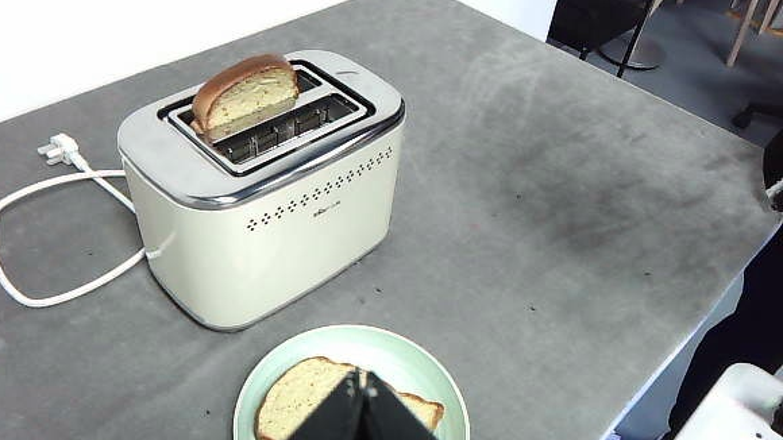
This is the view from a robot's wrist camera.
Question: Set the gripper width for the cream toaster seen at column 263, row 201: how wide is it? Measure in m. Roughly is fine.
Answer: ~0.27 m

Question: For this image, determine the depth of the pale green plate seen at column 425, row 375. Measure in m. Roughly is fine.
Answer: ~0.57 m

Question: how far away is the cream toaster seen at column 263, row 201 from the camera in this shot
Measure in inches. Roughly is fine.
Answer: ~19 in

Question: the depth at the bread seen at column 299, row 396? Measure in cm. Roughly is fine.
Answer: ~53 cm

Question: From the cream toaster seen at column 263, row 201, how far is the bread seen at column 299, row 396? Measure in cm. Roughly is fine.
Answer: ~17 cm

